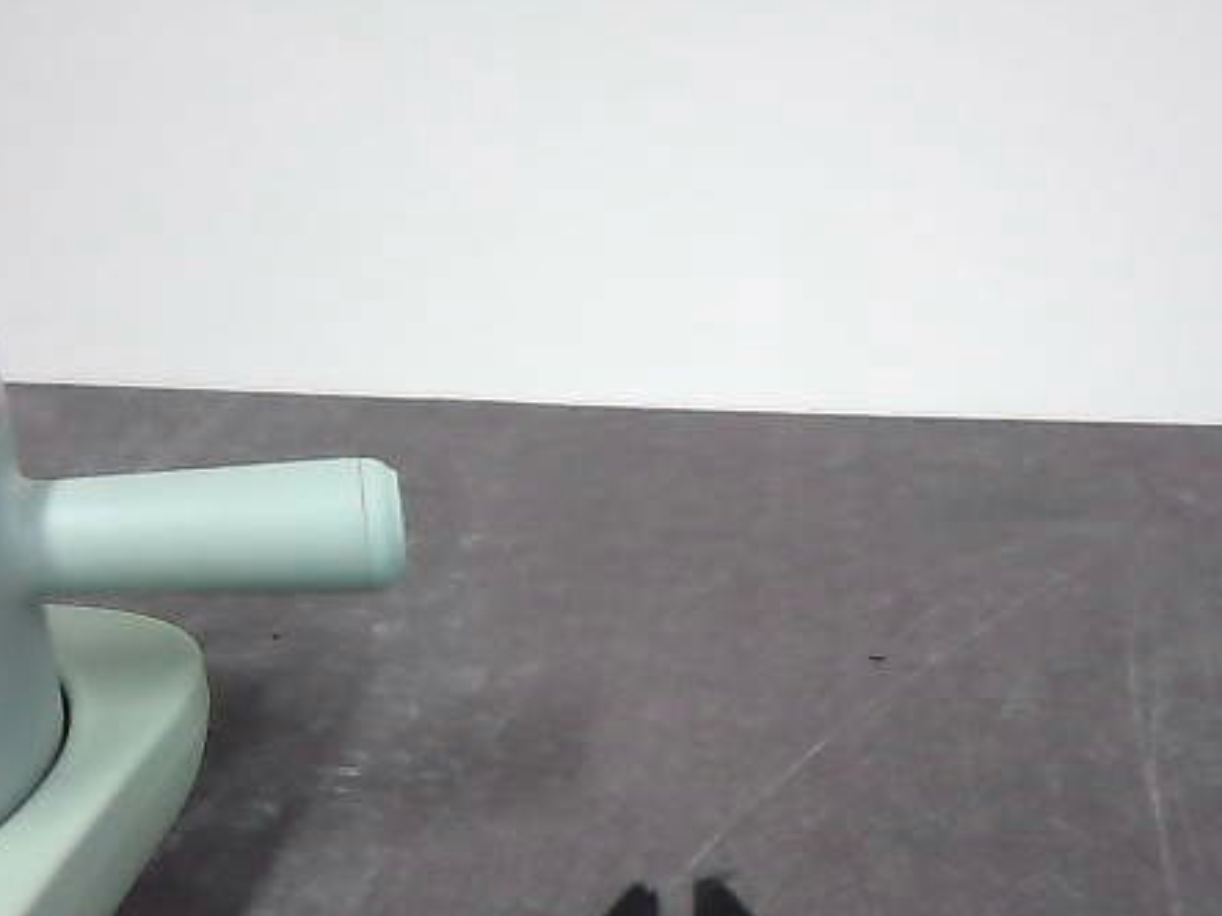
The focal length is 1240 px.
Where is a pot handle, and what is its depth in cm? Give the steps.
Pixel: (271, 522)
Opposite edges: (208, 470), (210, 588)
Size in the image = sqrt((210 - 208)^2 + (588 - 470)^2) = 118 px
Real size ≈ 2.7 cm
Depth = focal length * real size / size in the image = 1240 * 2.7 / 118 = 28.4 cm
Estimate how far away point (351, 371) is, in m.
0.726
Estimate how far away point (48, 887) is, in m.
0.259
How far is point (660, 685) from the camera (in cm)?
44.5
